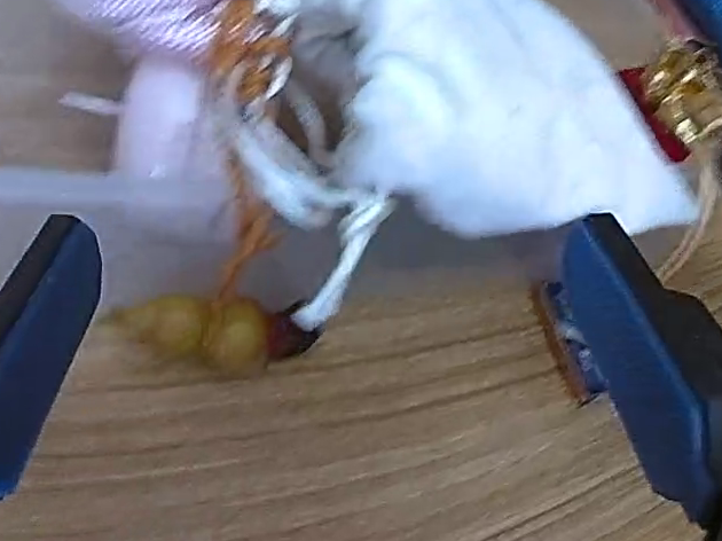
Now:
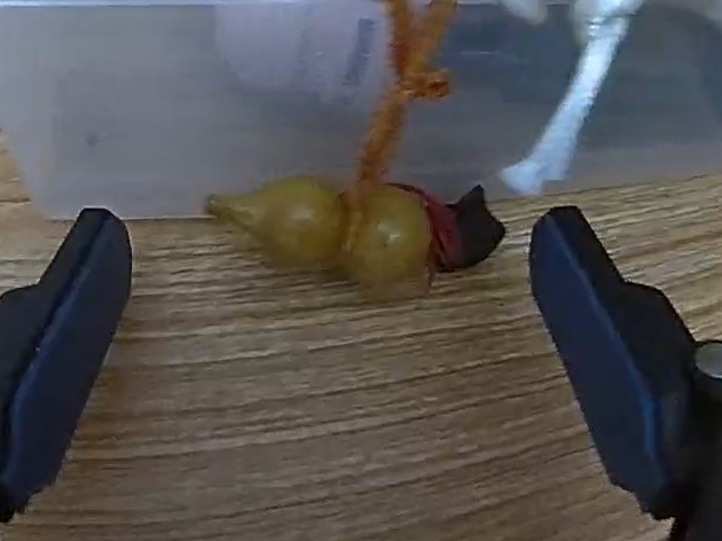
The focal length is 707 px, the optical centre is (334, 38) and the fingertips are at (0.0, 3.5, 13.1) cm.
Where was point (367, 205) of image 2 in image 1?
[222, 314]
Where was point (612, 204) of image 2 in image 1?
[407, 311]
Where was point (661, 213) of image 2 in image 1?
[447, 319]
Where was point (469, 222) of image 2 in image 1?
[294, 325]
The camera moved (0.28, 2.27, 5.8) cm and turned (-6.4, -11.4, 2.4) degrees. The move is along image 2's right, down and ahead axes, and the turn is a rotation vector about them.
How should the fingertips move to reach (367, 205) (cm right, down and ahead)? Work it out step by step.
Match in image 1: (222, 314)
Lens distortion: too large to triangulate
Estimated depth ~ 12.4 cm
Right of the camera = (x - centre x) * depth / focal length = (367 - 334) * 12.4 / 707 = 0.6 cm
Down from the camera = (y - centre y) * depth / focal length = (205 - 38) * 12.4 / 707 = 2.9 cm
Offset = (right, down, depth) - fingertips = (0.6, 2.9, 12.4) - (0.0, 3.5, 13.1) = (0.6, -0.6, -0.7) cm
If I closed now, would that point be between the fingertips? yes
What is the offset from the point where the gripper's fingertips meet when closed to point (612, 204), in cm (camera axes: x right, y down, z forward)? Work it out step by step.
Match in image 1: (407, 311)
Lens distortion: too large to triangulate
Estimated depth ~ 16.4 cm
Right of the camera ~ 7.0 cm
Down from the camera ~ 4.2 cm
Offset = (right, down, depth) - fingertips = (7.0, 4.2, 16.4) - (0.0, 3.5, 13.1) = (7.0, 0.7, 3.3) cm
If I closed now, would that point be between the fingertips? no
